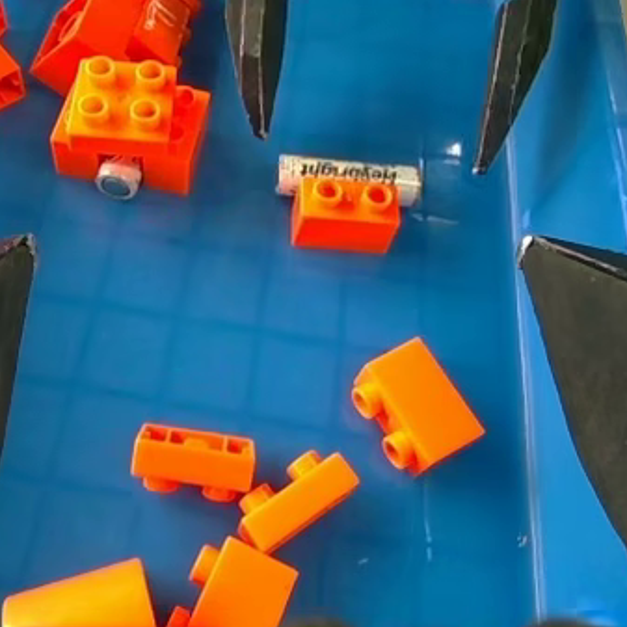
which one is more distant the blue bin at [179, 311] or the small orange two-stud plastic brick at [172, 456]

blue bin

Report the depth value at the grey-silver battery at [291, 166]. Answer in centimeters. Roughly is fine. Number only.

23

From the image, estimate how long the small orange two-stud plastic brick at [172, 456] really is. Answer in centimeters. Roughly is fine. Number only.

3

